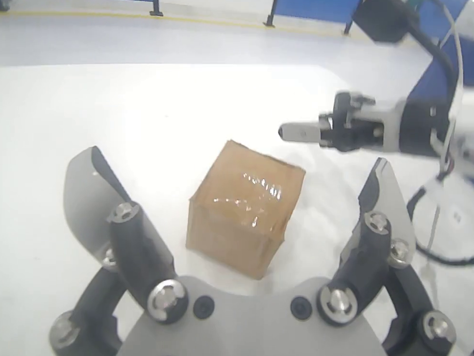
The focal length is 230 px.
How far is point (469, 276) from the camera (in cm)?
25.8
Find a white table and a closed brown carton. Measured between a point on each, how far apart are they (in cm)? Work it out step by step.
White table: pixel (51, 111), depth ≈ 32.0 cm
Closed brown carton: pixel (239, 226), depth ≈ 16.6 cm
Difference in the image plane ≈ 30.4 cm
Depth difference = 32.0 - 16.6 = 15.4 cm
Straight-line distance = sqrt(difference in the image plane^2 + depth difference^2) = sqrt(30.4^2 + 15.4^2) = 34.1 cm
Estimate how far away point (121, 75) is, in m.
0.422
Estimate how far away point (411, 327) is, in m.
0.068
